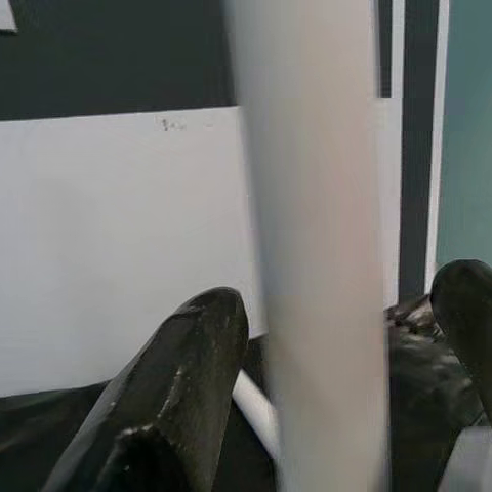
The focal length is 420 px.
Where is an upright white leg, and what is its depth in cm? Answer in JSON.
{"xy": [312, 227], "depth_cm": 8.7}
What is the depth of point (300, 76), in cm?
7.8
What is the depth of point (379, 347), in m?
0.094
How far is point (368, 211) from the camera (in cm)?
8.8
